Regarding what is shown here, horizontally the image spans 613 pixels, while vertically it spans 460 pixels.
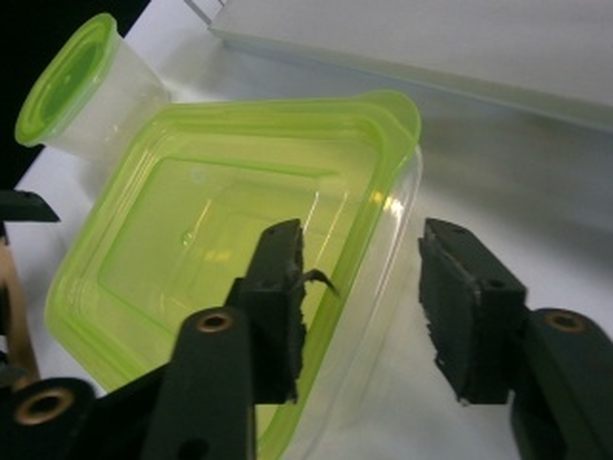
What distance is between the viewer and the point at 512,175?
0.446ft

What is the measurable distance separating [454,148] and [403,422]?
0.097 m

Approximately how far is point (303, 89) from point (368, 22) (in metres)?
0.050

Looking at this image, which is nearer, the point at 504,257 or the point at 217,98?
the point at 504,257

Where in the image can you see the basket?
(535, 58)

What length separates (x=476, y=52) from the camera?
0.145 m

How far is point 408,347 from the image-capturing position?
0.135 meters

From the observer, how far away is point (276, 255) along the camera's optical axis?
0.286 feet

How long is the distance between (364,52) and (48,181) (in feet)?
1.123

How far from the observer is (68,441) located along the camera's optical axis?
2.06 inches

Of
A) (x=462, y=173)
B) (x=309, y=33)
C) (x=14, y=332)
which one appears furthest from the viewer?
(x=14, y=332)

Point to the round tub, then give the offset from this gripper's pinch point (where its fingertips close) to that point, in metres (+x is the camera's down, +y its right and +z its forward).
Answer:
(85, 87), offset (-0.092, -0.147, 0.143)

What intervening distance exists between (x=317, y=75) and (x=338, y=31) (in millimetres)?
27

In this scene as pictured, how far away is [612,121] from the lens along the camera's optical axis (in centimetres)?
11.4

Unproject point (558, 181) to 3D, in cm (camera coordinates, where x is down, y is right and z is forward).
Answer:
(-1.5, 7.9, 12.6)

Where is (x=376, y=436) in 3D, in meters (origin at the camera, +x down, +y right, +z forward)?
(0.065, 0.022, 0.130)

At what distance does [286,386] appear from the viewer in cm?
7.9

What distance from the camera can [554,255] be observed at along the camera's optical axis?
0.390 feet

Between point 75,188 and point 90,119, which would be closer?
point 90,119
